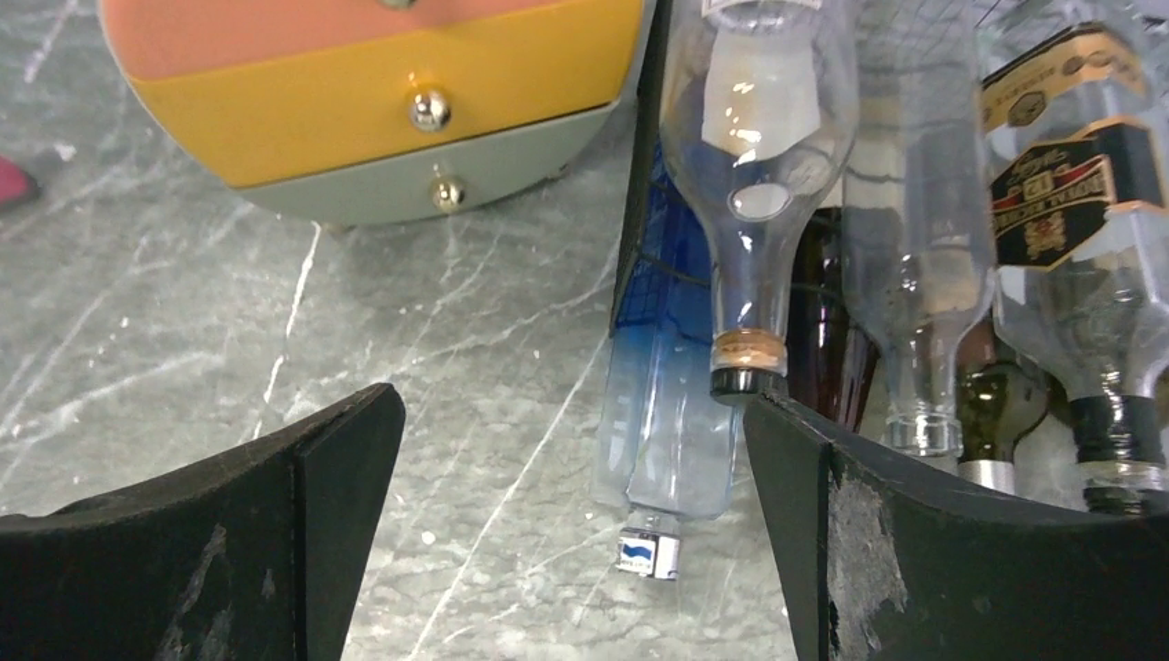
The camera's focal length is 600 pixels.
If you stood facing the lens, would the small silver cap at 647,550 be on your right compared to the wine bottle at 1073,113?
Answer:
yes
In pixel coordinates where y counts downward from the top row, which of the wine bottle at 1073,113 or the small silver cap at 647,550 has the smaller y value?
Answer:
the wine bottle
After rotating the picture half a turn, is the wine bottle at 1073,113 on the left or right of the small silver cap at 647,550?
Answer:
left
